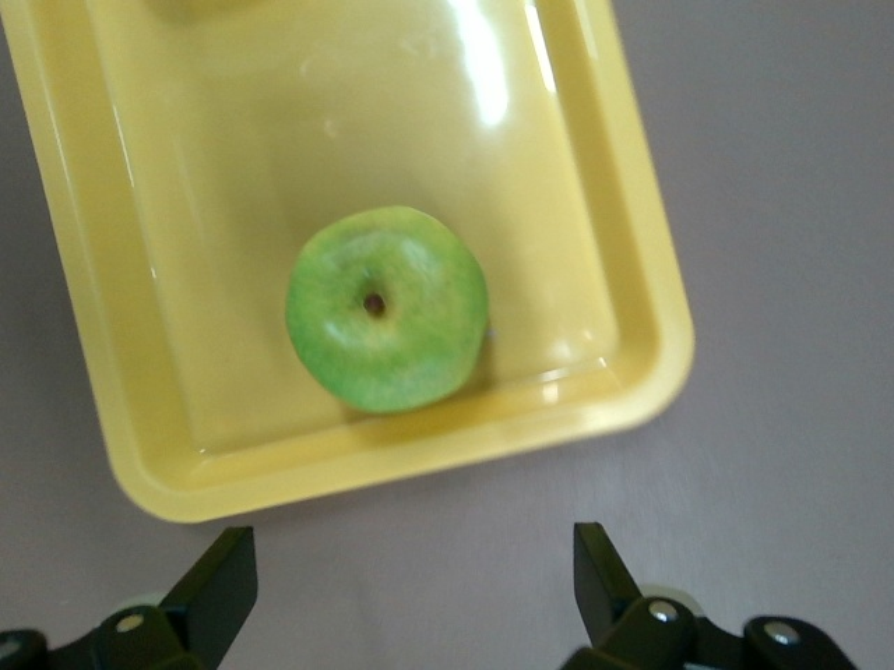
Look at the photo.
Is the tray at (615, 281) less than 6.4 centimeters away from the gripper tips or not?

no

